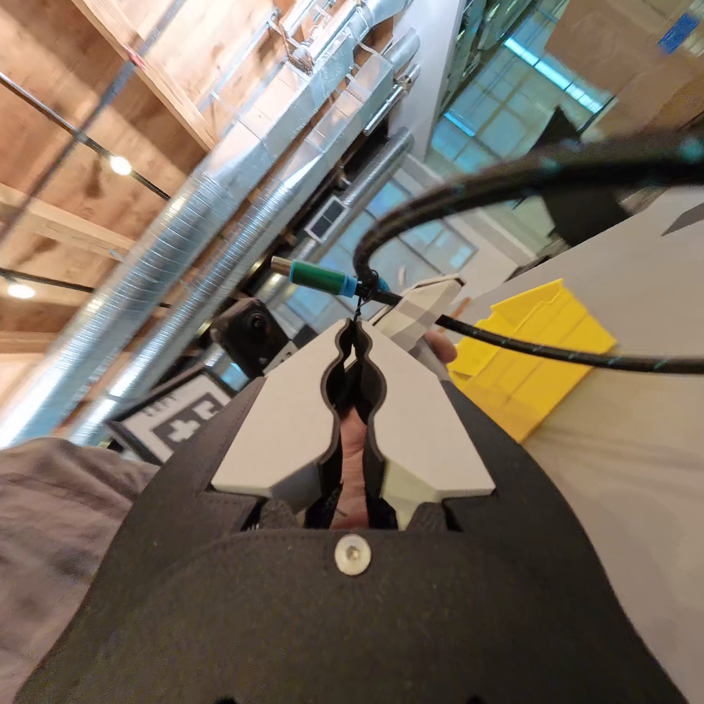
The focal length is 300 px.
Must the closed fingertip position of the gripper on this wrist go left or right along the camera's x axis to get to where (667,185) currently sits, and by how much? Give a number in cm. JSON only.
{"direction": "right", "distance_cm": 6.3}

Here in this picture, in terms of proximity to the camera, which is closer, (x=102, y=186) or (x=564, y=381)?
(x=564, y=381)

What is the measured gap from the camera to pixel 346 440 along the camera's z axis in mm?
198

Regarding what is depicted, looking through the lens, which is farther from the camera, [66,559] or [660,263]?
[660,263]

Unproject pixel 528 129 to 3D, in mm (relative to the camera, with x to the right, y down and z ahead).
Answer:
(2803, -3544, 4699)

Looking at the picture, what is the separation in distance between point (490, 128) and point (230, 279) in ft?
15.669

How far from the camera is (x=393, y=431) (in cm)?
7.7

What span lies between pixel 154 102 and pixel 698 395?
3.377m

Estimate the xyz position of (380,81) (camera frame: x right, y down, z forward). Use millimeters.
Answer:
(306, -2868, 3136)

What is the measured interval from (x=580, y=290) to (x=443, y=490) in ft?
2.201

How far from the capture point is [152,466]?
0.341 m

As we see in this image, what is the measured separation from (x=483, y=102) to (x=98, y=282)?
19.818 ft

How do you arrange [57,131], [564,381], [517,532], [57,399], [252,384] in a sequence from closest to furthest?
1. [517,532]
2. [252,384]
3. [564,381]
4. [57,131]
5. [57,399]

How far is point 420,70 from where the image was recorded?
3.523m

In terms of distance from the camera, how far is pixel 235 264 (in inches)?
132.67

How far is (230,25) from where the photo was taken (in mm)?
2303

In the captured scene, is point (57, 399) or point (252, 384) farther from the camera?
point (57, 399)

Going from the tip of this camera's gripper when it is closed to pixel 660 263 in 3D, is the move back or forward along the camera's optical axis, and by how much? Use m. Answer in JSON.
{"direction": "forward", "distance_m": 0.256}

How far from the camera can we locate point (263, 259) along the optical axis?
455.3 cm

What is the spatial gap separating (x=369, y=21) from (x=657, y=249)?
347.2 centimetres

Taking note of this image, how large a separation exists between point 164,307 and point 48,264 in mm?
1324

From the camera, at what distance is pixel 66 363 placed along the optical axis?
2665 mm

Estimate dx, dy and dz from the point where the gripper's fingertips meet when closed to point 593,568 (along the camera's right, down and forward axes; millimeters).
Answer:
(42, 52, -101)

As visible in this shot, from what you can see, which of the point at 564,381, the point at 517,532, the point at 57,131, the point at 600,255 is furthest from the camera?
the point at 57,131

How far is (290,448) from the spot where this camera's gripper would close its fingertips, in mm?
90

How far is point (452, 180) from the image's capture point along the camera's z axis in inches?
3.03

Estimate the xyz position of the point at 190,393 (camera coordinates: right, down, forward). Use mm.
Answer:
(-388, 99, 712)
